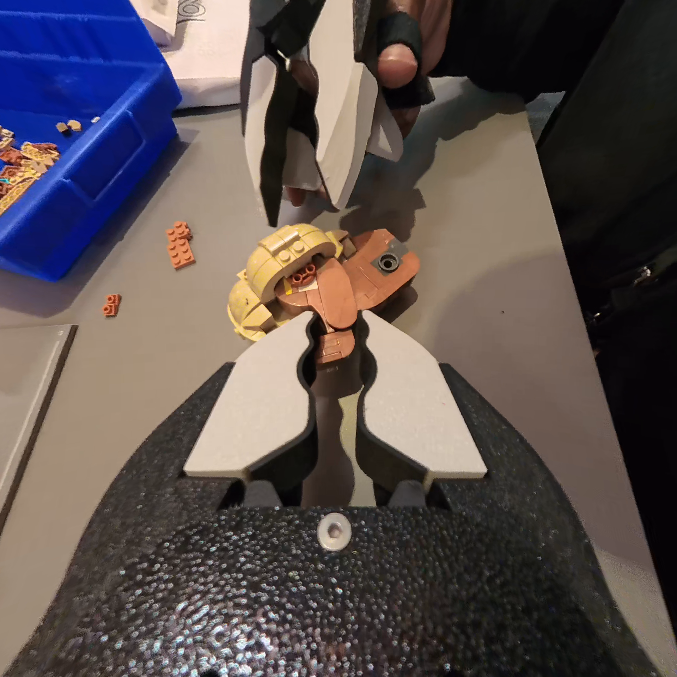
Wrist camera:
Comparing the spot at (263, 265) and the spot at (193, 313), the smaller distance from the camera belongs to the spot at (263, 265).
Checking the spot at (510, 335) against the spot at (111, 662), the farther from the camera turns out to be the spot at (510, 335).
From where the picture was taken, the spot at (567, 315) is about 177 millimetres away.
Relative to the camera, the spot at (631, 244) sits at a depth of 150 millimetres.
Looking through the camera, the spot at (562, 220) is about 206 millimetres away.
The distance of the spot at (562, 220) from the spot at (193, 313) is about 272 millimetres.
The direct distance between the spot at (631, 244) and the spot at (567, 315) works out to 46 millimetres.
